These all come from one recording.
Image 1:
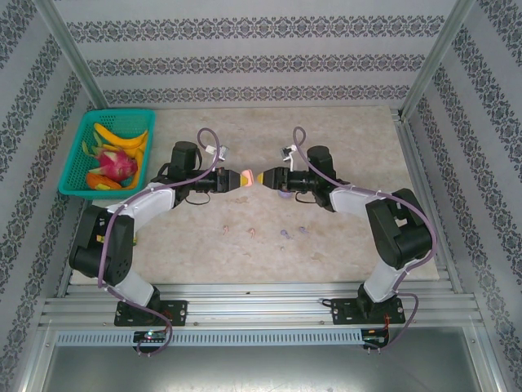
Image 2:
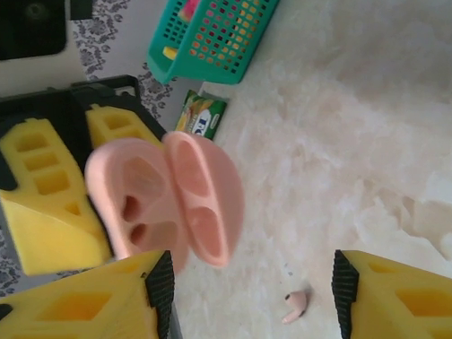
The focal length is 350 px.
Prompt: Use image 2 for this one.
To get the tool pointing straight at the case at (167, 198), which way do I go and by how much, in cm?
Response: 2.8 to the left, 0.5 up

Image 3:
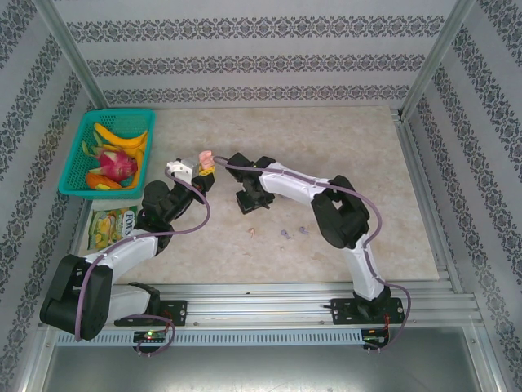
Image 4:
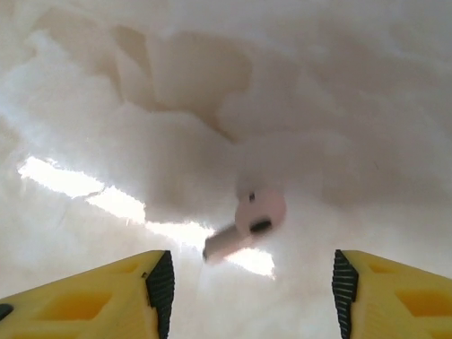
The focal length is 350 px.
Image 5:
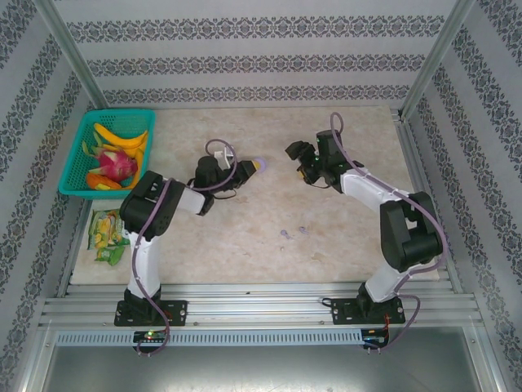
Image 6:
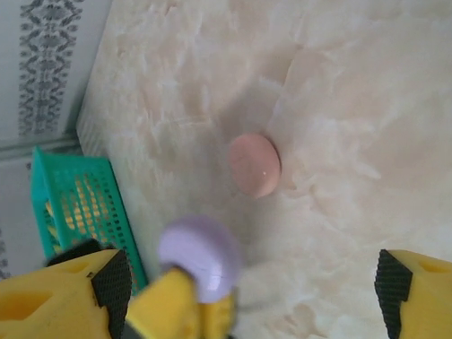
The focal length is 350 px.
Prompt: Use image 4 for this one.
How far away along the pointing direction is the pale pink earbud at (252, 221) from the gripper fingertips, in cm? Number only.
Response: 2.0

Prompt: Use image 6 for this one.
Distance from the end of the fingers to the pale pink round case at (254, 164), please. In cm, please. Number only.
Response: 16.2

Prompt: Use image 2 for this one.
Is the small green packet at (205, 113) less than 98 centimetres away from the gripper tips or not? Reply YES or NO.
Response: YES

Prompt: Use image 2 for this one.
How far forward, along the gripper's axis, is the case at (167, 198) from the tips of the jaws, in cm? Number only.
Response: 2.4

